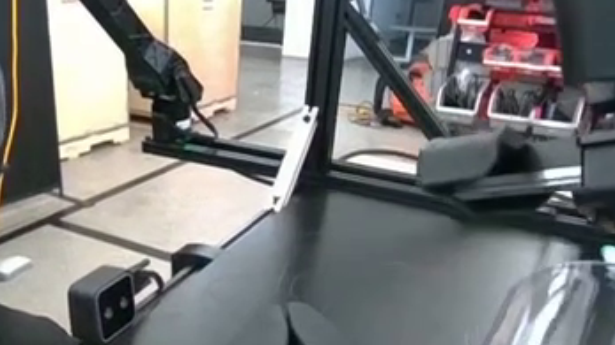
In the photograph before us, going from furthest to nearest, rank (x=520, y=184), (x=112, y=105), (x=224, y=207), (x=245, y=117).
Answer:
(x=245, y=117), (x=112, y=105), (x=224, y=207), (x=520, y=184)

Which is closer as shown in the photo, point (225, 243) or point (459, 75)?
point (225, 243)

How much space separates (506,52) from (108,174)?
1.97 meters

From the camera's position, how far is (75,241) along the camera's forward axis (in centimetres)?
220.4

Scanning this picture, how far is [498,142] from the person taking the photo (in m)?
0.22

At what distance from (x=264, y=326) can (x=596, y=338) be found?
11.1 centimetres

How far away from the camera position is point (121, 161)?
320.1cm

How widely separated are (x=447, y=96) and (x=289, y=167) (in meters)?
1.65

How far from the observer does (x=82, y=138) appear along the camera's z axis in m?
3.07

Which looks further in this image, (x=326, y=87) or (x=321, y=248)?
(x=326, y=87)

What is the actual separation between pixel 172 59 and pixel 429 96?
1713mm

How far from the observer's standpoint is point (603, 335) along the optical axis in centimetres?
16.3

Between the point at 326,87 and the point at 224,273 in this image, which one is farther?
the point at 326,87

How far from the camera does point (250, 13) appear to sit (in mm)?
5158

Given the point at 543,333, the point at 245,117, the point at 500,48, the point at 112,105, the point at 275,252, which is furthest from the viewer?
the point at 245,117

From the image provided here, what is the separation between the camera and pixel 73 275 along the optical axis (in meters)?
1.96

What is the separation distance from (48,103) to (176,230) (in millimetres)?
805

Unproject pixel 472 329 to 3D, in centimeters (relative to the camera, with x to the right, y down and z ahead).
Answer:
(13.1, 12.8, 47.7)

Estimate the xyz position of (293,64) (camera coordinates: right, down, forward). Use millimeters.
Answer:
(-157, -997, 5545)

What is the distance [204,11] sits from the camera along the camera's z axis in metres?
3.56

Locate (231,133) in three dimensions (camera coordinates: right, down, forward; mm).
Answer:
(-465, -229, 3463)

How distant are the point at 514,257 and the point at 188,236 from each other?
1898 mm

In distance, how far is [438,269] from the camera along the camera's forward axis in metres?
0.57
